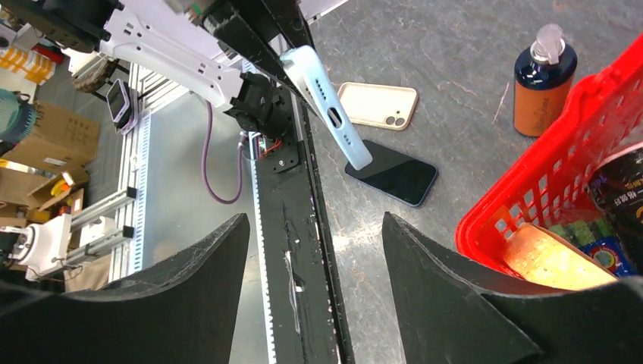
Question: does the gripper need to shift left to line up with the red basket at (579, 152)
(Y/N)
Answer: N

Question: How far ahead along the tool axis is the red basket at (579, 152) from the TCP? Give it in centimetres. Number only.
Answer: 9.5

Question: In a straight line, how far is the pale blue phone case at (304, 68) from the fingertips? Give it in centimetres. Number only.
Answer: 7.7

